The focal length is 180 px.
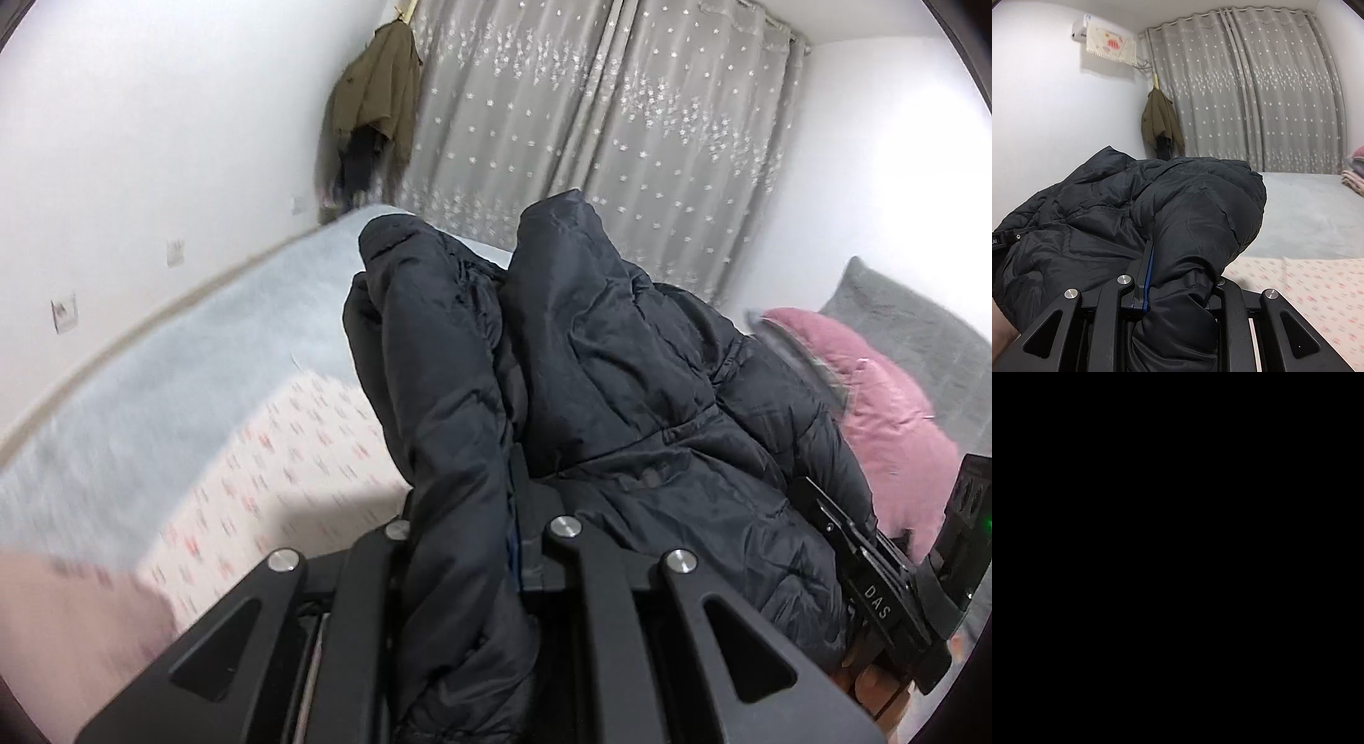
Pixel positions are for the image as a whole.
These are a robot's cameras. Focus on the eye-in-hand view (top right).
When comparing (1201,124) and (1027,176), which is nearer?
(1027,176)

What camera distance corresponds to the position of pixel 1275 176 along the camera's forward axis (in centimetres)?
114.2

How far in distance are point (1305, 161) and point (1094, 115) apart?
2.74 metres

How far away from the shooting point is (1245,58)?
1815 millimetres

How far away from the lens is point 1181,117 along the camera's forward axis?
2494mm

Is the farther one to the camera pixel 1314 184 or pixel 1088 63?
pixel 1088 63

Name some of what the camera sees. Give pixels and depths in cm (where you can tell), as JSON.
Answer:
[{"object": "air conditioner", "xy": [1082, 29]}, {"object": "bed", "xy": [1314, 212], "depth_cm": 59.8}]

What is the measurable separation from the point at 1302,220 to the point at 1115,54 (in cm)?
246.1

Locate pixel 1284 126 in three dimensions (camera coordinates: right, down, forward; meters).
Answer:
(1.431, -0.826, 1.986)

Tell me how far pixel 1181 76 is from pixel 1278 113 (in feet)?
4.80

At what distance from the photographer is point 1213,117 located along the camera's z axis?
231.9cm

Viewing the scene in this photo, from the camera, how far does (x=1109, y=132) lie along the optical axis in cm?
189.2

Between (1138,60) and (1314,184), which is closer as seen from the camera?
(1314,184)

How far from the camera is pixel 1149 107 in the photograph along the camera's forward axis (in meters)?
2.27

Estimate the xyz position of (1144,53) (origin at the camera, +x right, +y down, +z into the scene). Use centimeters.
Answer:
(-51.7, -220.8, 227.0)

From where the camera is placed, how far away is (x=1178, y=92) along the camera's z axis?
238.1 centimetres

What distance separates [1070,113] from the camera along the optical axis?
1397 mm

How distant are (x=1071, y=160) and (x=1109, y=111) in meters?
0.77
